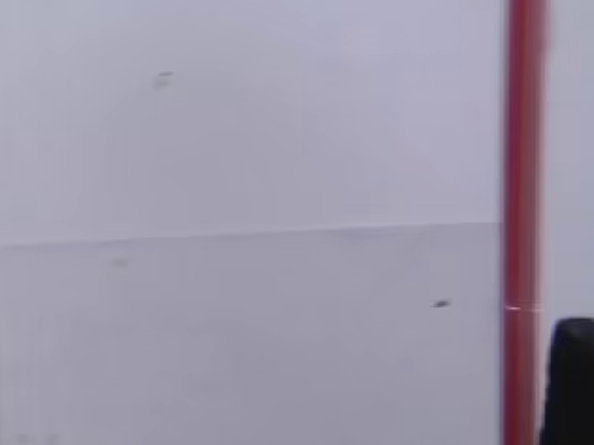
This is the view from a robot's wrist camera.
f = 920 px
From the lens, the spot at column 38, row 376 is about 0.275 meters away.
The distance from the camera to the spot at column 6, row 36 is 0.251 meters.
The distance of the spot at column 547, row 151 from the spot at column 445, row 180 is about 0.031 meters.
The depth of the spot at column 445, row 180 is 0.274 meters.
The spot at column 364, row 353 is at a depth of 0.284 meters.
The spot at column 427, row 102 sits 0.268 meters from the camera.
